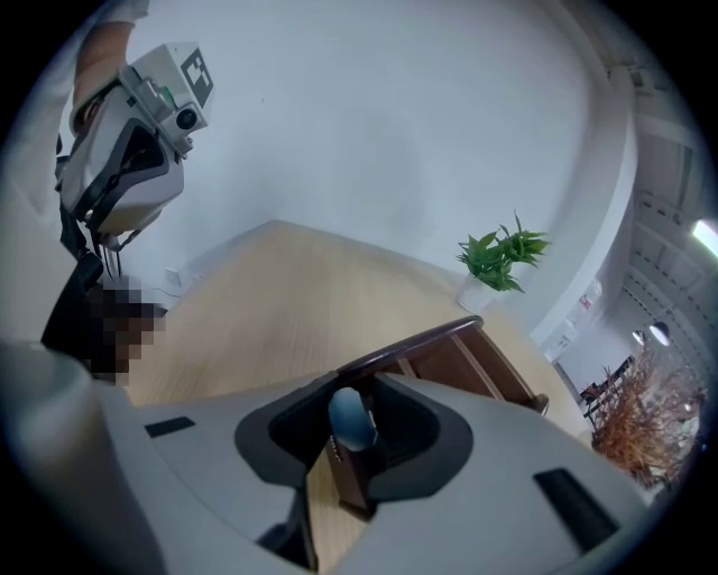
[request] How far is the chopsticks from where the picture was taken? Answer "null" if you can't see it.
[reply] null
[request] What's the range from the camera to pixel (388, 208)?
[reply] I'd say 0.576 metres.
[request] Pixel (321, 292) and the potted green plant: which is further from the camera? Answer "null" if you can't see it.
[reply] The potted green plant is the more distant one.
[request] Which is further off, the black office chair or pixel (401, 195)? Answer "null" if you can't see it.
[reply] null
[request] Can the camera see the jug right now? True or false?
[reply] False
